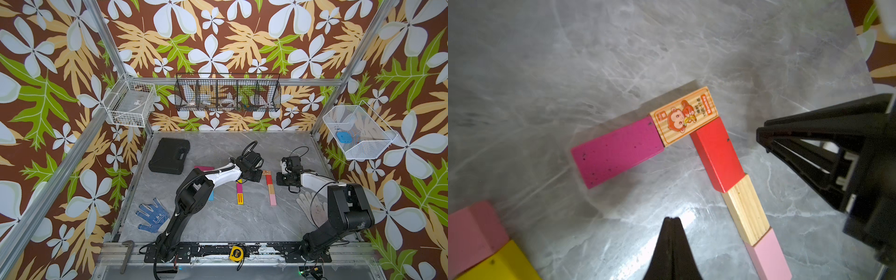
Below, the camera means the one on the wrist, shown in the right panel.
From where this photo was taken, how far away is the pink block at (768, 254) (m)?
0.158 m or so.
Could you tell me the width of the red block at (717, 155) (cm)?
About 3.2 cm.
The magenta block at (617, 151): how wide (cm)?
2.8 cm wide.
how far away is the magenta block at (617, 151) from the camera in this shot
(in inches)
The magenta block at (617, 151) sits about 4.5 in away.
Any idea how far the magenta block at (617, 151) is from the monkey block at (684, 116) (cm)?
Estimated: 6.0 cm.
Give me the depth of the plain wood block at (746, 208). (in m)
I'd say 0.152 m.
